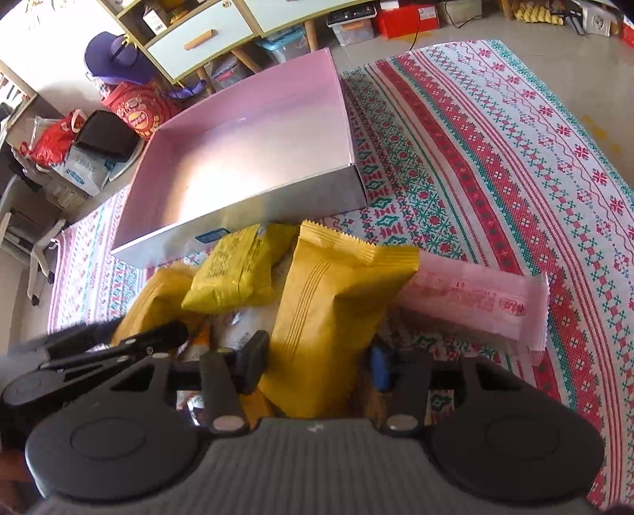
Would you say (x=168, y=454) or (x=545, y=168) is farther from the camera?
(x=545, y=168)

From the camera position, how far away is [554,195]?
0.514 feet

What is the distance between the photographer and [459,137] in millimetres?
205

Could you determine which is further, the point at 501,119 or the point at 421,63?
the point at 421,63

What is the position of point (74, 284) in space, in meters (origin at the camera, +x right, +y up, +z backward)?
(-0.382, -0.023, -0.353)

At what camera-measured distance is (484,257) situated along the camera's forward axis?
16.4 cm

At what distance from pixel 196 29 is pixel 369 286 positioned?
3.651 feet

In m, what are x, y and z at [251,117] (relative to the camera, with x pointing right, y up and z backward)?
(-0.076, 0.184, -0.317)

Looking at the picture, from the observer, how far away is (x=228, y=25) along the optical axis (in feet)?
2.360

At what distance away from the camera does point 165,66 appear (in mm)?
803

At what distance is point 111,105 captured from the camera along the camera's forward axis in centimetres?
90.3

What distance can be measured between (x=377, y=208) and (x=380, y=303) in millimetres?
112

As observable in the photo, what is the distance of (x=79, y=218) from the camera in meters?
1.234

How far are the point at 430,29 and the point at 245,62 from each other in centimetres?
72.6

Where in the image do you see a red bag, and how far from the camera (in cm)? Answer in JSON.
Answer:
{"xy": [139, 111], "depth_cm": 97.0}

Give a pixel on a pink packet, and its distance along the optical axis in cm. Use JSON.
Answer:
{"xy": [476, 305], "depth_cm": 13.3}

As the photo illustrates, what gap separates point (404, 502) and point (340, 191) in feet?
0.597

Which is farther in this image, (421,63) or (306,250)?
(421,63)

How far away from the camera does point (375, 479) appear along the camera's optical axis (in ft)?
0.133
